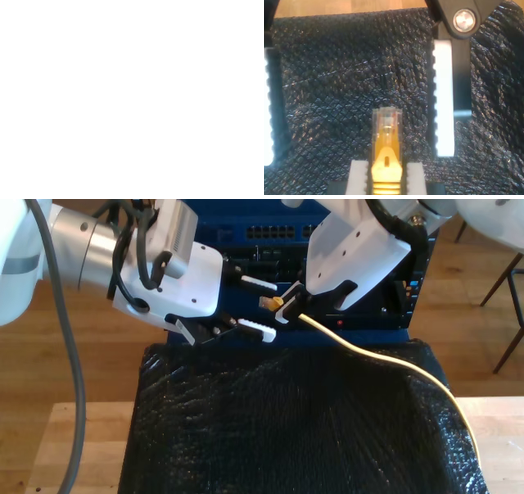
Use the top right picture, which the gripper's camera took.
The depth of the mat near (347, 56) is 464 mm.
Checking the spot at (380, 123) against the spot at (324, 175), the farther from the camera turns out to be the spot at (324, 175).
The range from the camera to the spot at (414, 19) is 485 mm.
